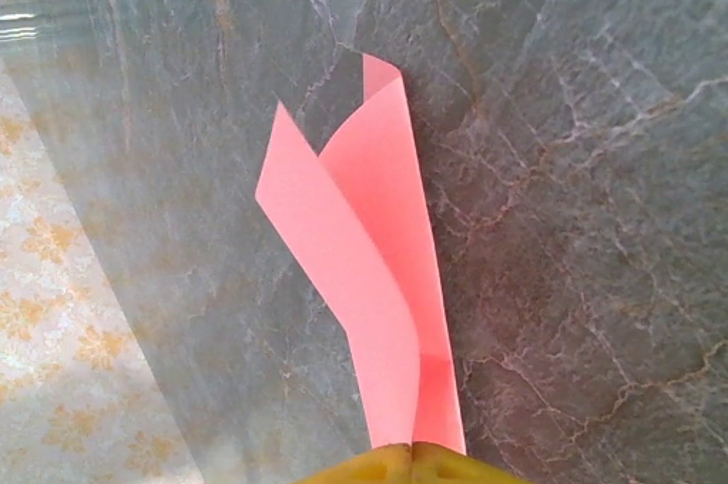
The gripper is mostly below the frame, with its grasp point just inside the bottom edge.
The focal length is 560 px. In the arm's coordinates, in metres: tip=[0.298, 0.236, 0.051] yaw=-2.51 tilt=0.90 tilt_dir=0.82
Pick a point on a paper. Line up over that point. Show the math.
Paper: at (373, 252)
Where the gripper would land: (550, 376)
Error right in the image ≈ -0.050 m
Error up in the image ≈ 0.008 m
Image right, in the arm's axes = (cos(yaw), sin(yaw)) = (cos(-2.51), sin(-2.51)) = (-0.807, -0.590)
Image up, in the arm's axes = (-sin(yaw), cos(yaw)) = (0.590, -0.807)
Move = error right * image right + error up * image up = -0.050 * (-0.807, -0.590) + 0.008 * (0.590, -0.807) = (0.045, 0.023) m
Goal = tip + move = (0.298, 0.236) + (0.045, 0.023) = (0.343, 0.259) m
Distance to move = sqrt(0.045^2 + 0.023^2) = 0.051 m
Lined up already (within 0.02 m)? 0.051 >= 0.02, so no
